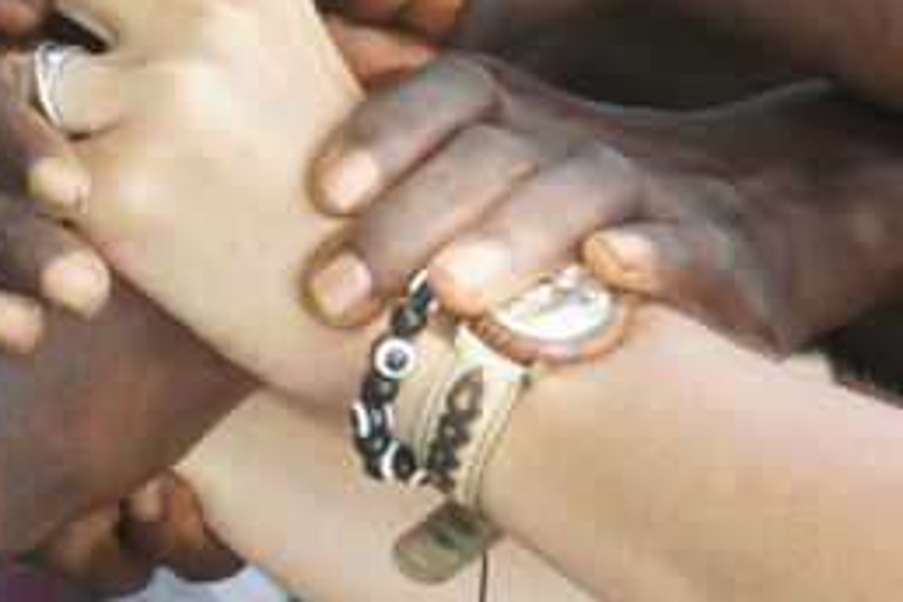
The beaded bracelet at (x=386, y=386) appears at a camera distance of 101 centimeters.
